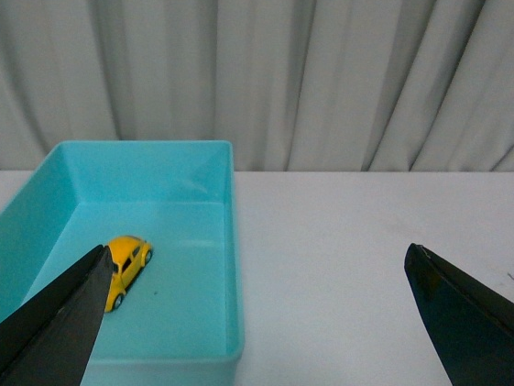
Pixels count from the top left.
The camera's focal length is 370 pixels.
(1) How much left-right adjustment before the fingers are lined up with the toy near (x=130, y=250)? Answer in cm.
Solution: 10.3 cm left.
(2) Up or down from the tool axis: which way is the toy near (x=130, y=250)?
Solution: Down.
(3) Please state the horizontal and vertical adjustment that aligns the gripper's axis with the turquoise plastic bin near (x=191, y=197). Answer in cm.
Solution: 5.2 cm left / 23.8 cm down.
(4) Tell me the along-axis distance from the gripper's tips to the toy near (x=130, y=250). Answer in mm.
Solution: About 215 mm.
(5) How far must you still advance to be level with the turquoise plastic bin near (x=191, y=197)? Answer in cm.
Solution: About 37.6 cm.
